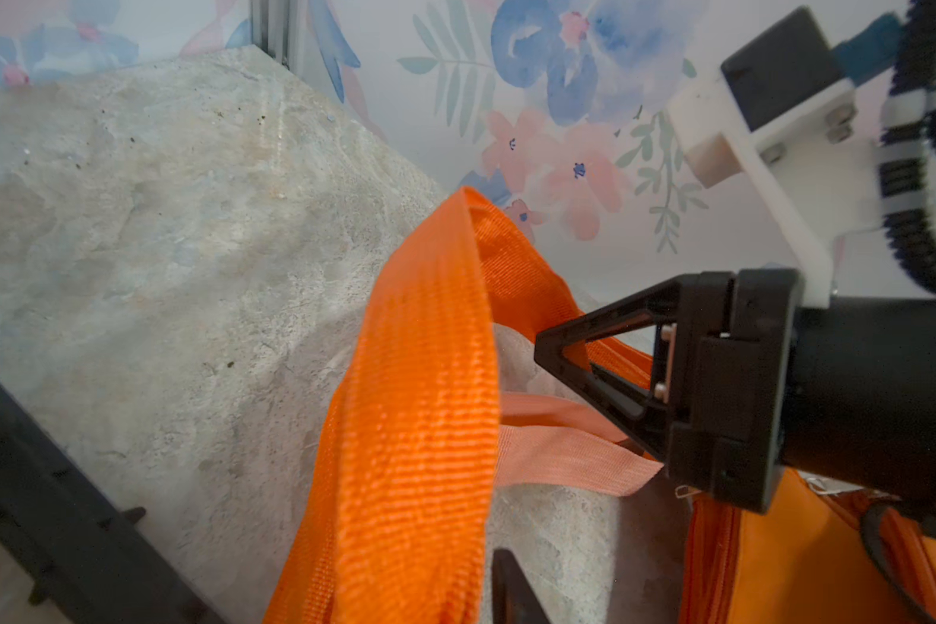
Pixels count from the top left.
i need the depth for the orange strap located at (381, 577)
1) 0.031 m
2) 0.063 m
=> 2
